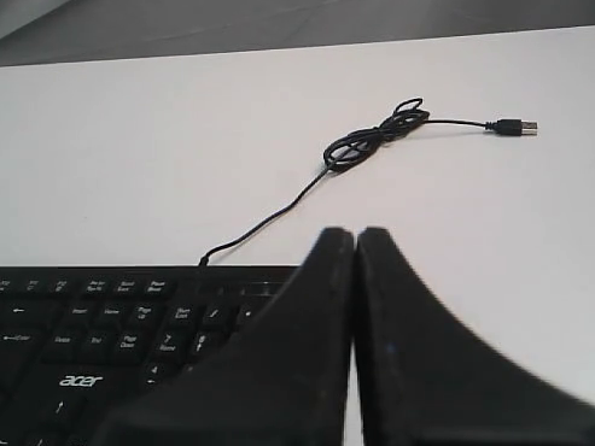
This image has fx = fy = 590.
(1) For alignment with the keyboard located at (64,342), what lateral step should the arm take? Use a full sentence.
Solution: I need to move sideways to line up with the keyboard located at (64,342), and the move is 153 mm to the left.
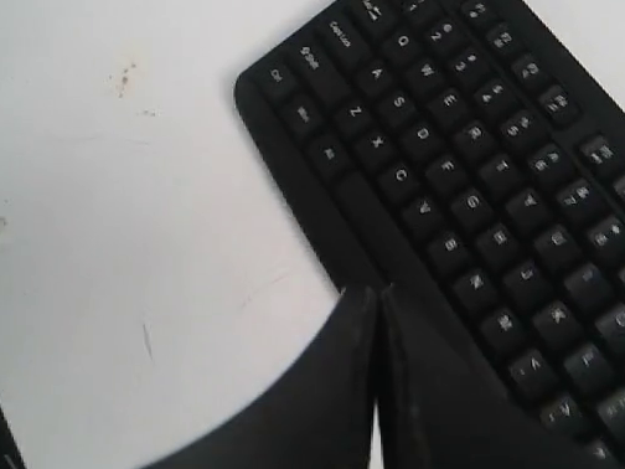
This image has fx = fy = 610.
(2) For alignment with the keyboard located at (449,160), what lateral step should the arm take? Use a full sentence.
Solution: I need to move sideways to line up with the keyboard located at (449,160), and the move is 35 mm to the right.
